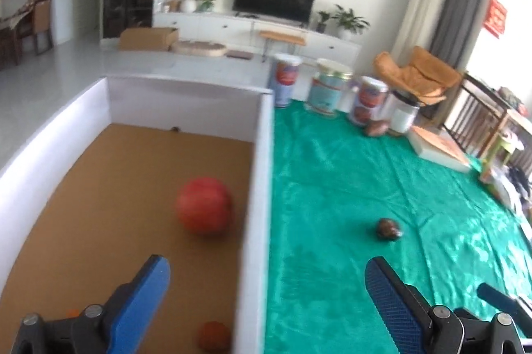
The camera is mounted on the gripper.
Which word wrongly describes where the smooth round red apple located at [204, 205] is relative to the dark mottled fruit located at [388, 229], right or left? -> right
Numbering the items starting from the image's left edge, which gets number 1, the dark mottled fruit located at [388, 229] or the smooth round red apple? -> the smooth round red apple
